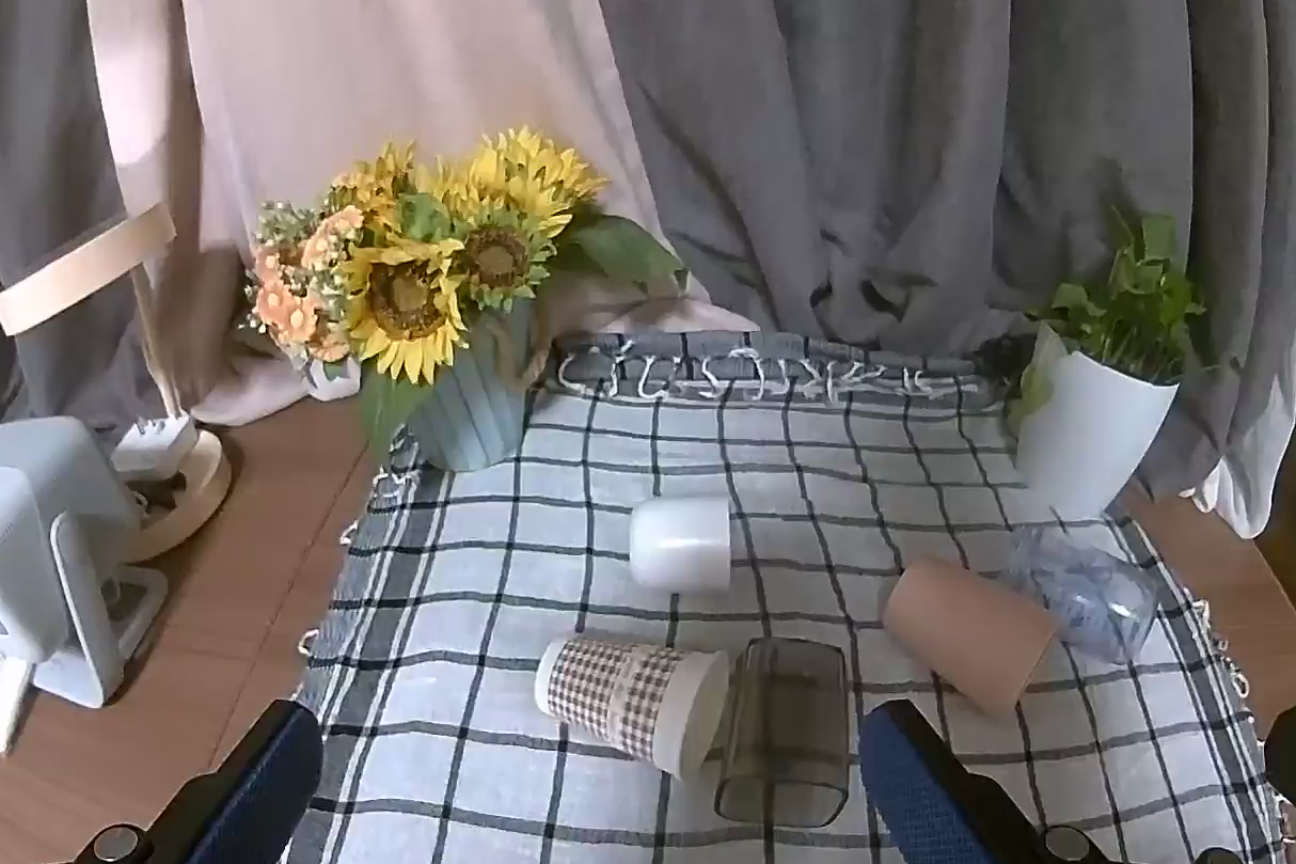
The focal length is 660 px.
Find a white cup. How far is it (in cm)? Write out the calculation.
Location: (678, 538)
Edge pixels: (630, 544), (730, 544)
Apparent size = 730 - 630 = 100 px
Physical size ≈ 6.5 cm
Distance from the camera = focal length · physical size / apparent size = 660 · 6.5 / 100 = 42.9 cm
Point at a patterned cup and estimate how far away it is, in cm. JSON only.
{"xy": [653, 702], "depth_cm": 32.4}
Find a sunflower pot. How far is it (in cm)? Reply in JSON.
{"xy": [470, 423], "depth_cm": 53.6}
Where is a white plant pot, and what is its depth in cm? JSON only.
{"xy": [1087, 437], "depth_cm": 42.9}
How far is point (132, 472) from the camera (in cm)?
53.5
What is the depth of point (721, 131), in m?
0.476
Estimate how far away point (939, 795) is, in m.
0.078
